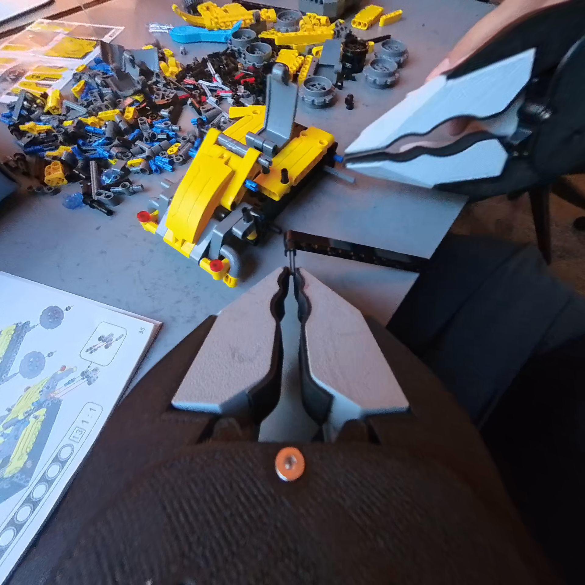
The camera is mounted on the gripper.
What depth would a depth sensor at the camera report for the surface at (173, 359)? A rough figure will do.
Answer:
8cm
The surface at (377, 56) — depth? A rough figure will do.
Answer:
29cm
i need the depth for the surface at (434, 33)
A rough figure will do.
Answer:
33cm
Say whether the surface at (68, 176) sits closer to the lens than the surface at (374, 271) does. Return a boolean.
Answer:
false
